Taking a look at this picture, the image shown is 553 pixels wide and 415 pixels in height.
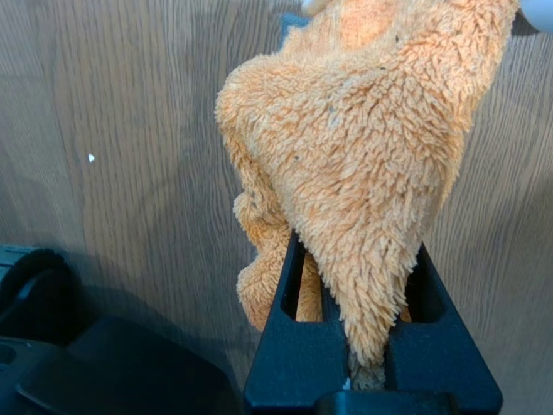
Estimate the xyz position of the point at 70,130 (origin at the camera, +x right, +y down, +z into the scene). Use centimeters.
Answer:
(-21.6, -8.1, 44.7)

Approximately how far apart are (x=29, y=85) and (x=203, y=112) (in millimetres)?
177

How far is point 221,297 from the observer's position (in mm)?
514

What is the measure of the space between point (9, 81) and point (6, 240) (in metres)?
0.194

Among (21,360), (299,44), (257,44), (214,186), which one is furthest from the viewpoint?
(214,186)

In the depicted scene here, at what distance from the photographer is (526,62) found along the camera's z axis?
1.191 feet

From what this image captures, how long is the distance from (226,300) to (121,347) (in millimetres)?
130

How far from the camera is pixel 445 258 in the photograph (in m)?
0.457

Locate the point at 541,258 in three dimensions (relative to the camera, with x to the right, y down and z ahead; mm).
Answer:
(309, 59, 441)

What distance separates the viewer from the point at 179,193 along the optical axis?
46.1cm

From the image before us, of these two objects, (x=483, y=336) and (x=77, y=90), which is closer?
(x=77, y=90)

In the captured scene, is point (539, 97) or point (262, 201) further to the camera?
point (539, 97)

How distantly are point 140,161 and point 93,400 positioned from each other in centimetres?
23.5

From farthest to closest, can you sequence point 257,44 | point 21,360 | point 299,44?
1. point 257,44
2. point 21,360
3. point 299,44

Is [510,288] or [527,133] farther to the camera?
[510,288]

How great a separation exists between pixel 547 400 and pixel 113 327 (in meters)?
0.578

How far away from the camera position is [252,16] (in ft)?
1.238

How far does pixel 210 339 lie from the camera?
1.783 ft

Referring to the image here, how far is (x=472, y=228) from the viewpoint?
1.437 feet

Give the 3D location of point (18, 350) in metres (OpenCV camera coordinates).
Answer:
(-0.203, 0.113, 0.338)

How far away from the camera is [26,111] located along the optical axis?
1.457ft

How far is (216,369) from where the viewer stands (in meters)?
0.519

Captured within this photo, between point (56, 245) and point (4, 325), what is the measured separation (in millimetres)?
127
